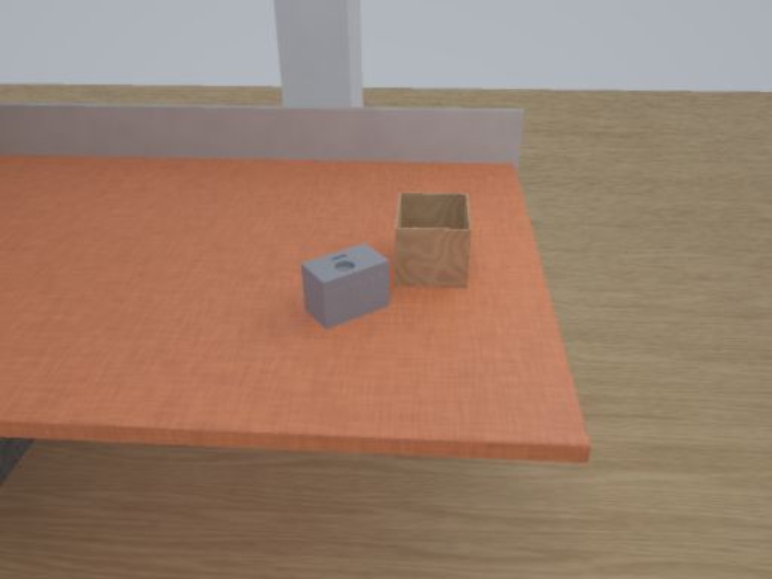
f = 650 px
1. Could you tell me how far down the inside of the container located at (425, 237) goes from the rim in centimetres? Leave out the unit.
10.0
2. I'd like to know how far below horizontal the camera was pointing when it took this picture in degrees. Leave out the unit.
32
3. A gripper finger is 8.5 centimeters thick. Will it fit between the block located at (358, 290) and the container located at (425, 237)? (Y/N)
N
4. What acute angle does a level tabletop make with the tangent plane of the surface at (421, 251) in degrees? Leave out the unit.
90
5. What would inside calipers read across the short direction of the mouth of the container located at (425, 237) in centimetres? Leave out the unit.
10.9
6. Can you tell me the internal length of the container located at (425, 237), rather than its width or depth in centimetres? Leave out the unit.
13.1
